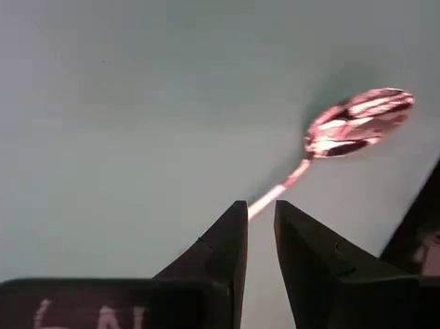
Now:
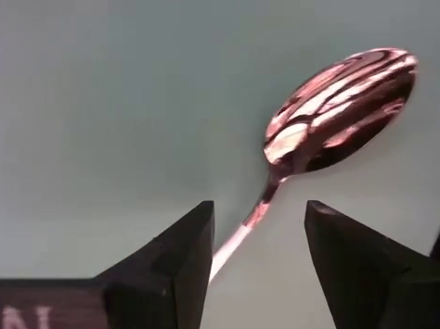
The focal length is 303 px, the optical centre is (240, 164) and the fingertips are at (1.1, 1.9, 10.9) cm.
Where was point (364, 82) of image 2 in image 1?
[384, 105]
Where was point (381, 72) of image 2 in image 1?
[394, 102]
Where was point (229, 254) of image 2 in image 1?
[264, 201]
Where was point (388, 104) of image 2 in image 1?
[394, 120]
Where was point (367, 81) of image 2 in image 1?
[386, 104]
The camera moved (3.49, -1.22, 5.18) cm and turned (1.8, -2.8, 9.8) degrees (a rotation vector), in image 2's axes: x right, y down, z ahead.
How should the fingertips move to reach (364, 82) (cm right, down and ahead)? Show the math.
In image 1: (384, 105)
Lens distortion: small, but the parallax is too slight for a reliable depth
Depth by eye ≈ 9.4 cm
Right of the camera = (x - centre x) × depth / focal length = (364 - 240) × 9.4 / 303 = 3.8 cm
Down from the camera = (y - centre y) × depth / focal length = (82 - 164) × 9.4 / 303 = -2.5 cm
Offset = (right, down, depth) - fingertips = (3.8, -2.5, 9.4) - (1.1, 1.9, 10.9) = (2.7, -4.4, -1.5) cm
Between the fingers? no
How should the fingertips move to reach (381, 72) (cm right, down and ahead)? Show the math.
In image 1: (394, 102)
Lens distortion: small, but the parallax is too slight for a reliable depth
Depth by eye ≈ 9.3 cm
Right of the camera = (x - centre x) × depth / focal length = (381 - 240) × 9.3 / 303 = 4.3 cm
Down from the camera = (y - centre y) × depth / focal length = (72 - 164) × 9.3 / 303 = -2.8 cm
Offset = (right, down, depth) - fingertips = (4.3, -2.8, 9.3) - (1.1, 1.9, 10.9) = (3.2, -4.7, -1.6) cm
Between the fingers? no
